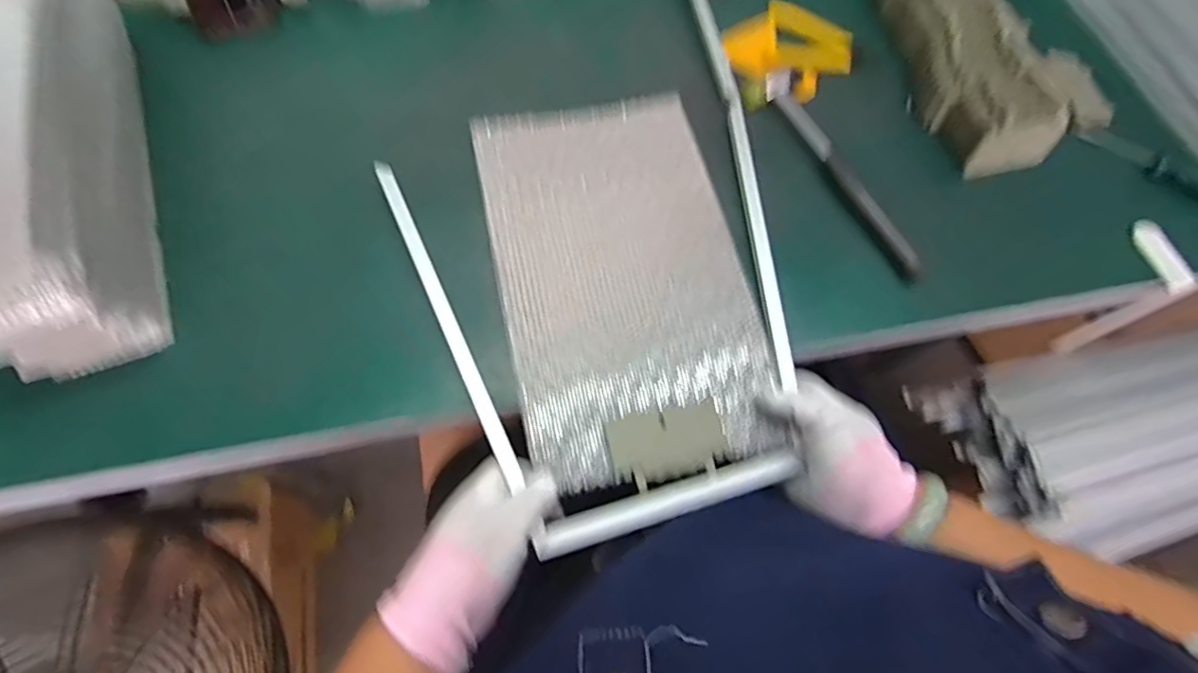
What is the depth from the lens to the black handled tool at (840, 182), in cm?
52.9
